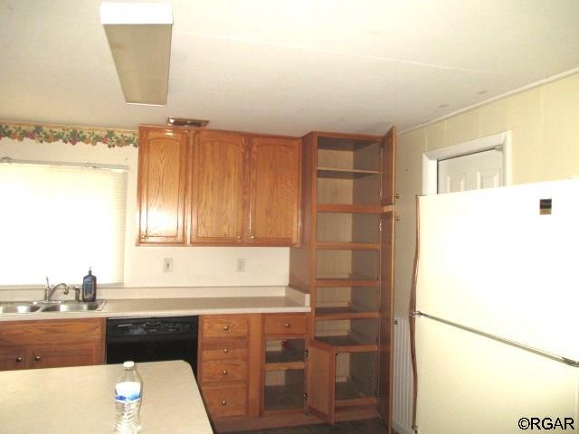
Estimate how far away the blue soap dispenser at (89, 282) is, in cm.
325.2
